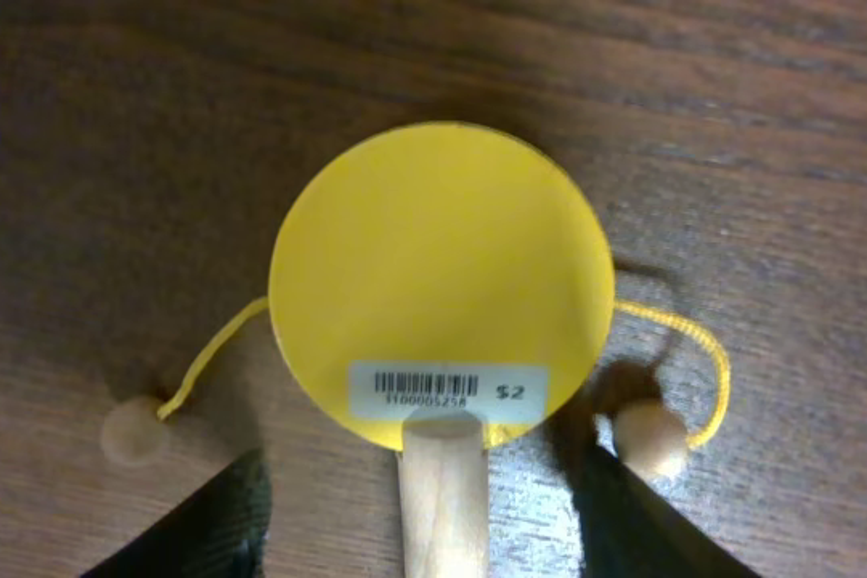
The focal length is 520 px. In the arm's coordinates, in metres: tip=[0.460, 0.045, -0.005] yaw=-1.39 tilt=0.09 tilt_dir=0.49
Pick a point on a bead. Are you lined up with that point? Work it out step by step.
Bead: pixel (649, 431)
Going straight down, the gripper lands at: (406, 478)
Offset right in the image ~ 0.042 m
Offset up in the image ~ 0.011 m
Image right, in the arm's axes = (cos(yaw), sin(yaw)) = (cos(-1.39), sin(-1.39)) = (0.180, -0.984)
Image up, in the arm's axes = (-sin(yaw), cos(yaw)) = (0.984, 0.180)
Move = offset right * image right + offset up * image up = 0.042 * (0.180, -0.984) + 0.011 * (0.984, 0.180) = (0.018, -0.039) m
New position = tip + move = (0.460, 0.045) + (0.018, -0.039) = (0.478, 0.006) m
Distance to move = sqrt(0.018**2 + (-0.039)**2) = 0.043 m
Lined up (within 0.02 m)? 0.043 >= 0.02, so no
